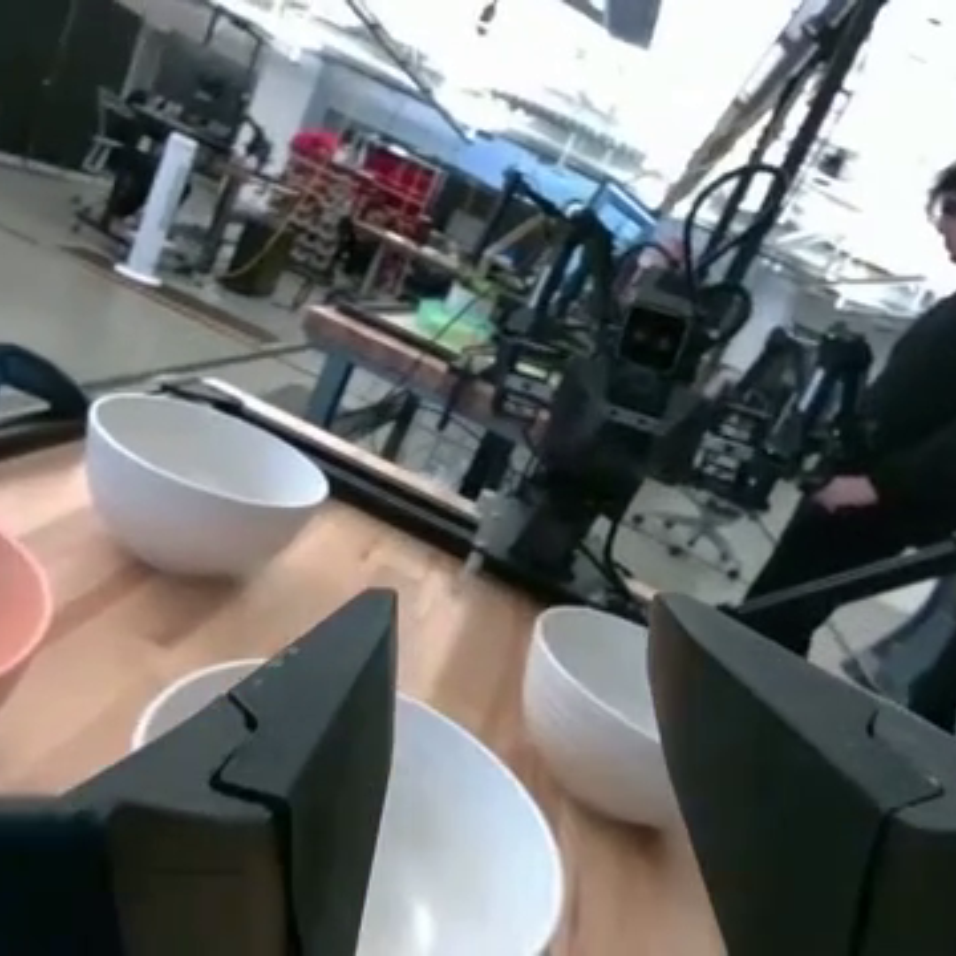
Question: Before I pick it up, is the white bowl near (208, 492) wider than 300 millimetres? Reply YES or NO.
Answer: NO.

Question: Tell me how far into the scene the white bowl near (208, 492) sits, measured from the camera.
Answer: About 0.470 metres.

